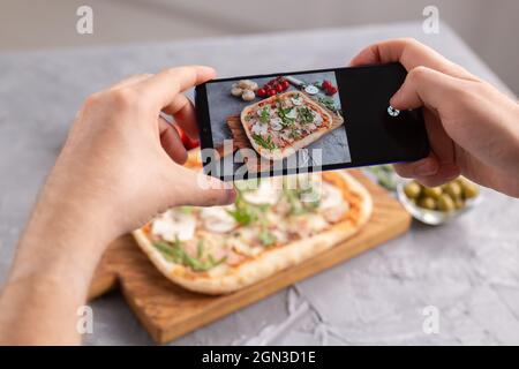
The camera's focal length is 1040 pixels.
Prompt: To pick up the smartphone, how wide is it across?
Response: About 2.6 inches

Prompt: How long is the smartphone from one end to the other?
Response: About 6.0 inches

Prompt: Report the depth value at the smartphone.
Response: About 27.9 inches

